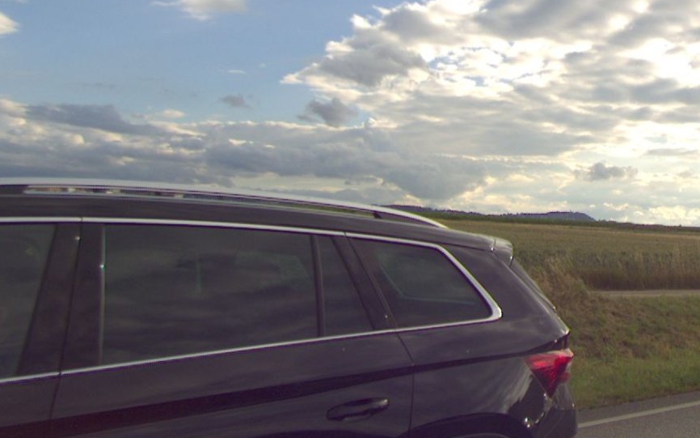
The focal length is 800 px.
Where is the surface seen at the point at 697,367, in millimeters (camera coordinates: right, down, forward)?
(4484, 1844, 9757)

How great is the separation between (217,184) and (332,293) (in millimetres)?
529

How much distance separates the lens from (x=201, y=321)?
8.25ft

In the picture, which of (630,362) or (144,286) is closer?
(144,286)

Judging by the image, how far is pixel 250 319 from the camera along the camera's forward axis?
2766mm

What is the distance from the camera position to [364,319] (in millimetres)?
2775

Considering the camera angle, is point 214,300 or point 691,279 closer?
point 214,300

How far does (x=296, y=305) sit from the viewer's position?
9.27 feet

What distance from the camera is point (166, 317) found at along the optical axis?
2476mm

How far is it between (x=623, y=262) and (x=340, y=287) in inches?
749

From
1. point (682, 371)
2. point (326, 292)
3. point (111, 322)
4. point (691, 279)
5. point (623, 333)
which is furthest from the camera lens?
point (691, 279)

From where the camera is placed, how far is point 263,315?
281cm

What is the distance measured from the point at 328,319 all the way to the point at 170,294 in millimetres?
494

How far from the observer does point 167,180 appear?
8.85 ft

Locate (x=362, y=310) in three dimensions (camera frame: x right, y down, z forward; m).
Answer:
(0.05, 0.30, 2.79)

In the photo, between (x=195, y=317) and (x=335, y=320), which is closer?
(x=195, y=317)

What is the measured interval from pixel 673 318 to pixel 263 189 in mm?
12801

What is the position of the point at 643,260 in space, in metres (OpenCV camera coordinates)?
(7.69, 1.03, 20.20)

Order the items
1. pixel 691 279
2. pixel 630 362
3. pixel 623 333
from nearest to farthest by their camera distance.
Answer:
pixel 630 362 < pixel 623 333 < pixel 691 279

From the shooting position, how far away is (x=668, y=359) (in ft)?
36.5

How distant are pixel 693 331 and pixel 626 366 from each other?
461cm

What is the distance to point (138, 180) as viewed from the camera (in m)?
2.55

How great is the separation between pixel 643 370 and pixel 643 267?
1132 centimetres
